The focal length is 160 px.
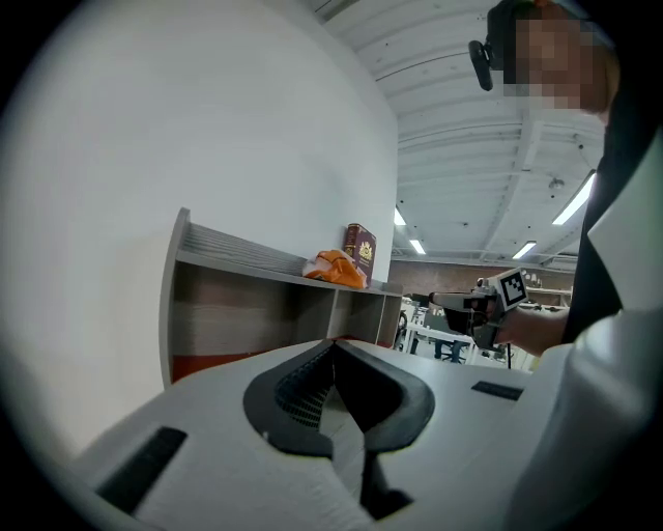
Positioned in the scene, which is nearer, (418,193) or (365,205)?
(365,205)

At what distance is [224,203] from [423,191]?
8.988ft

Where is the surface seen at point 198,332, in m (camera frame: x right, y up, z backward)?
(-0.269, -0.144, -0.249)

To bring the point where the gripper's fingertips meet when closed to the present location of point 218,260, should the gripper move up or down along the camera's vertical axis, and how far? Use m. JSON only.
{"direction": "up", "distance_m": 0.055}

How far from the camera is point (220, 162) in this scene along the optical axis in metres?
0.254

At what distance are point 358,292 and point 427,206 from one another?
9.041 feet

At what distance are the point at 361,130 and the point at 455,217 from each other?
298.4 centimetres

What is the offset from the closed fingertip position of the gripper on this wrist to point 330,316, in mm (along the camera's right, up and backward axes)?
(-6, -72, -240)

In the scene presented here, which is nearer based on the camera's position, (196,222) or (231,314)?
(196,222)

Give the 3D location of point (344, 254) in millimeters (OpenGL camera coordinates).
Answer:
(37, 20, -401)

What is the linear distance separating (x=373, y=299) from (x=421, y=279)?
15.836 ft

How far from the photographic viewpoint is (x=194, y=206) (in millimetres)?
232

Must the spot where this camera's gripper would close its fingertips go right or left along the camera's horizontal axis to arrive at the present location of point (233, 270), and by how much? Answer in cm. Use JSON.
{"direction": "left", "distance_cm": 13.8}

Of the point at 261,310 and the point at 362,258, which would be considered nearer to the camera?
the point at 261,310

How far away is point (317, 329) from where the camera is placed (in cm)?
36.6

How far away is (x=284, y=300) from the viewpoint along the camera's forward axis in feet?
1.340

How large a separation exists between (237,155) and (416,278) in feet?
17.535

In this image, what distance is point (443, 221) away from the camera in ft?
9.267

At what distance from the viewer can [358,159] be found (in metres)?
0.637

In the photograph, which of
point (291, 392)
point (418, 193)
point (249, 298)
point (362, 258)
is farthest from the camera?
point (418, 193)

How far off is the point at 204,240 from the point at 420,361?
350mm

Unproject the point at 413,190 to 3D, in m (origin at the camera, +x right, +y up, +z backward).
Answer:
(1.342, 1.157, -2.208)

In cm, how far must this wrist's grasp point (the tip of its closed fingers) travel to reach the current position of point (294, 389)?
5.2

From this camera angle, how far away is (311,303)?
397 mm

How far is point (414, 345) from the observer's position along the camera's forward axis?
285.8cm

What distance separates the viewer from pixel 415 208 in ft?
8.874

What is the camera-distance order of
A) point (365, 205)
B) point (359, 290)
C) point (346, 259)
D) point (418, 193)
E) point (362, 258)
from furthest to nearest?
1. point (418, 193)
2. point (365, 205)
3. point (362, 258)
4. point (359, 290)
5. point (346, 259)
